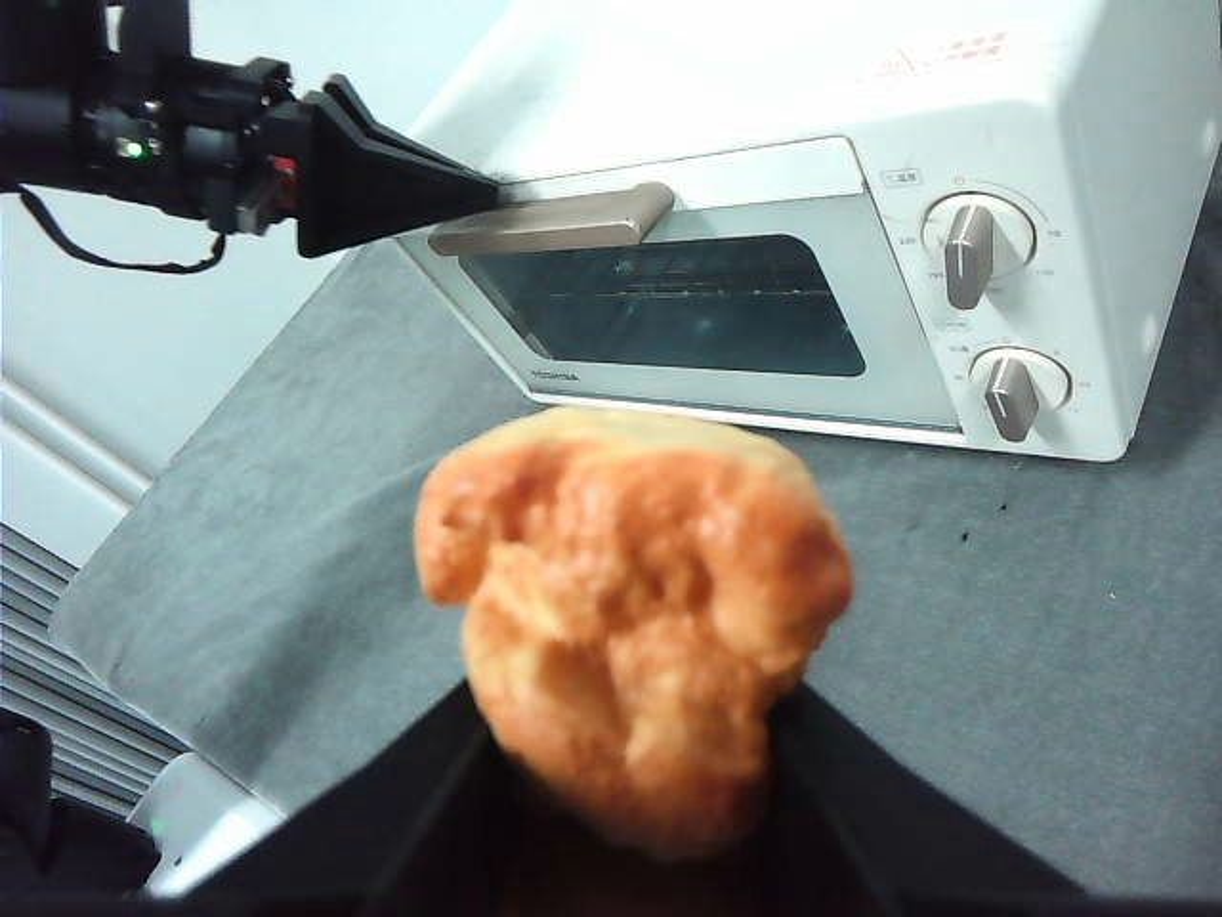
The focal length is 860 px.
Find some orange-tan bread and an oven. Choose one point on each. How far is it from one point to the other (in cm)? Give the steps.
Orange-tan bread: at (631, 612), depth ≈ 8.5 cm
Oven: at (1070, 174), depth ≈ 26.0 cm
Difference across the image ≈ 16.6 cm
Depth difference = 26.0 − 8.5 = 17.5 cm
Straight-line distance = √(difference across the image² + depth difference²) = √(16.6² + 17.5²) = 24.1 cm
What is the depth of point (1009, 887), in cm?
6.6
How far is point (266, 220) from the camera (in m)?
0.38
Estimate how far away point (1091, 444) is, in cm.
35.4
